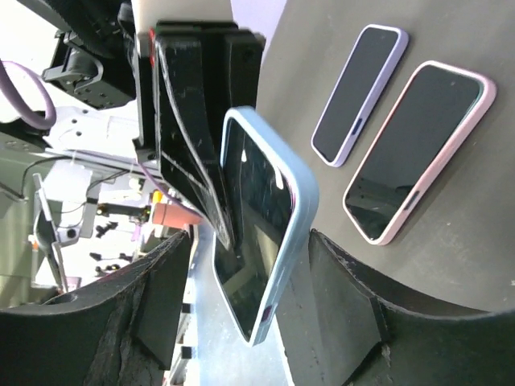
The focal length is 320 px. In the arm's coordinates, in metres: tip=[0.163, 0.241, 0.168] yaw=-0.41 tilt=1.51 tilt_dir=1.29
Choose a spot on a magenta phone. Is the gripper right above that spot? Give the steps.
Magenta phone: at (444, 100)
Spot straight below the gripper: (267, 242)
Gap right in the image ≈ 0.043 m
Gap up in the image ≈ 0.124 m
Image right, in the arm's axes = (cos(yaw), sin(yaw)) = (cos(-0.41), sin(-0.41)) = (0.917, -0.399)
Image up, in the arm's axes = (-sin(yaw), cos(yaw)) = (0.399, 0.917)
Move = gap right * image right + gap up * image up = 0.043 * (0.917, -0.399) + 0.124 * (0.399, 0.917) = (0.089, 0.097) m
New position = tip + move = (0.163, 0.241) + (0.089, 0.097) = (0.252, 0.338) m
Length of the move = sqrt(0.089^2 + 0.097^2) = 0.132 m
Lined up (within 0.02 m)? 0.132 >= 0.02, so no
